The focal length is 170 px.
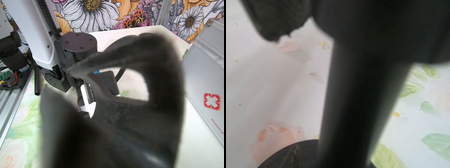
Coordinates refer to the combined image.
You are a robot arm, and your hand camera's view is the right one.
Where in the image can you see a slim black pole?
(355, 109)

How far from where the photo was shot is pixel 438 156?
0.17 m

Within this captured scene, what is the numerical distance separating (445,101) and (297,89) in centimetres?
19.3

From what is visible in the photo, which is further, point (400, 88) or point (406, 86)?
point (406, 86)

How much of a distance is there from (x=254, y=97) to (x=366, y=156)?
0.16 metres

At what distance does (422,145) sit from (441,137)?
28 mm

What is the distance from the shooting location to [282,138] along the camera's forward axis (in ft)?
0.52

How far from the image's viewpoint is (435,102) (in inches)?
8.95

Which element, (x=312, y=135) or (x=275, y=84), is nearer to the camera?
(x=312, y=135)

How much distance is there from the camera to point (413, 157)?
0.16 m

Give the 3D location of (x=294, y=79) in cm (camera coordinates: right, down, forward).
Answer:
(-5.9, -0.7, 22.2)

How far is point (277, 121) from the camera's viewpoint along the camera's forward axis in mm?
169

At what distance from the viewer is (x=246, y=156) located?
0.14 m

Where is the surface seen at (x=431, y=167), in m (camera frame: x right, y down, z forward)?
(0.080, 0.066, 0.159)

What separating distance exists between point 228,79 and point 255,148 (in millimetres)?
106

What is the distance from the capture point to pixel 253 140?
5.93 inches

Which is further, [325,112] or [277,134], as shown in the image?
[277,134]

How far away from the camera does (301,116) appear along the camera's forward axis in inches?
7.05
